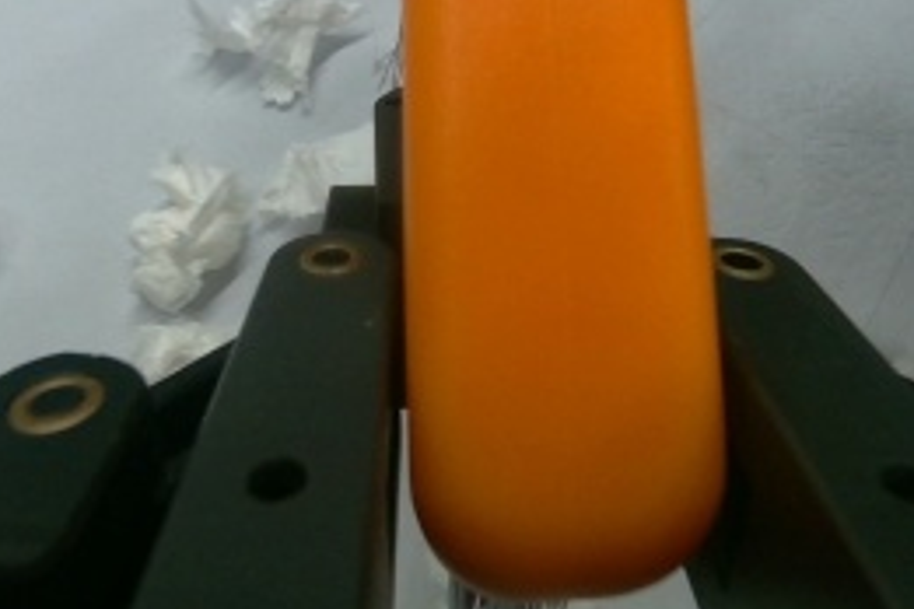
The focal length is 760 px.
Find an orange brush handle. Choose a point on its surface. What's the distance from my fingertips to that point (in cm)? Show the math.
Where the fingertips would meet: at (475, 188), depth ≈ 10.8 cm
Orange brush handle: at (569, 425), depth ≈ 6.8 cm
Forward = object depth - fingertip depth = 6.8 - 10.8 = -4.0 cm
Right of the fingertips ≈ 0.7 cm
Down from the fingertips ≈ 2.3 cm
Total distance = √(forward² + right² + down²) = √((-4.0)² + 0.7² + 2.3²) = 4.7 cm
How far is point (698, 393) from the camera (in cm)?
6.9
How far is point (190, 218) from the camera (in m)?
0.186
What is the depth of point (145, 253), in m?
0.186
